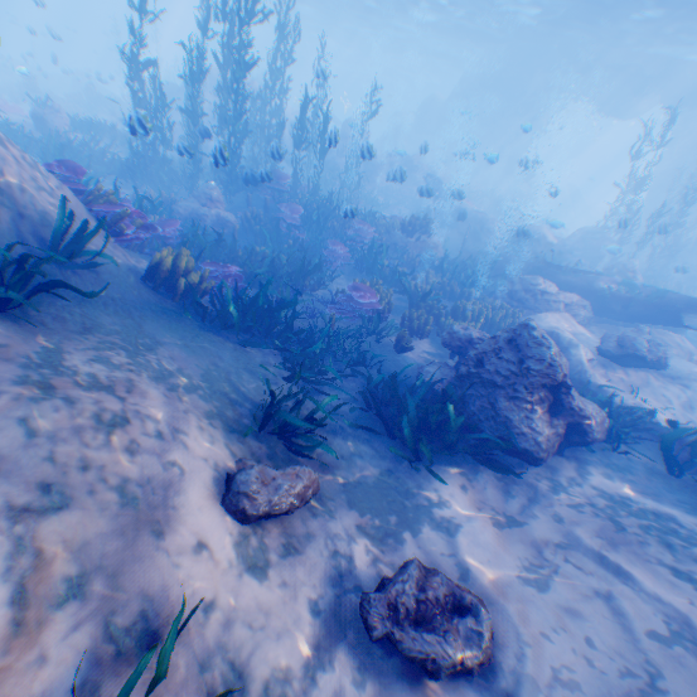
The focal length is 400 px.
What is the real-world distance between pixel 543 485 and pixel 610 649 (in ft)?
8.48

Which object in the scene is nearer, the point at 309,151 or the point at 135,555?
the point at 135,555

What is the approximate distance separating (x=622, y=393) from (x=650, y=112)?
54.1 m

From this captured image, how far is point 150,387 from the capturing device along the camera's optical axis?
464cm

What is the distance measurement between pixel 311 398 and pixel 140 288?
159 inches

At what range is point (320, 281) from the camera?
37.5 ft

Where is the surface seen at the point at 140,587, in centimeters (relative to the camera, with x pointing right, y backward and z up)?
(-155, -296, -178)

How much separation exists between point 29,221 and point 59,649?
6.11 m

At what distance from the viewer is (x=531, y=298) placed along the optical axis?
12987mm

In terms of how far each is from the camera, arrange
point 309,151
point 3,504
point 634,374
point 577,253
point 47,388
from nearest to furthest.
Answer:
point 3,504 < point 47,388 < point 634,374 < point 577,253 < point 309,151

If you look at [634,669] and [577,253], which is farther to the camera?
[577,253]

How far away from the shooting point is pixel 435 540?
508 cm

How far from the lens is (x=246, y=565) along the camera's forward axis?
3703mm

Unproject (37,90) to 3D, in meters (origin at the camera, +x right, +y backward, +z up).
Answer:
(-21.49, -27.30, 17.81)

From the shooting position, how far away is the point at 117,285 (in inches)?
266

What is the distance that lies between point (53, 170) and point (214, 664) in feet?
32.7

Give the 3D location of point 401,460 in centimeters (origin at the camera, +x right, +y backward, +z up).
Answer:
(82, -637, -177)

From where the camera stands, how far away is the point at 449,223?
22.2 meters

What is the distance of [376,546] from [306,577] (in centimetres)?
109

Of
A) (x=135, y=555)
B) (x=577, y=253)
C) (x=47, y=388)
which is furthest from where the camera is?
(x=577, y=253)

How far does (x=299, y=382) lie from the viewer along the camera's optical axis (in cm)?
726

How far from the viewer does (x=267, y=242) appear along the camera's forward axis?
1259 centimetres
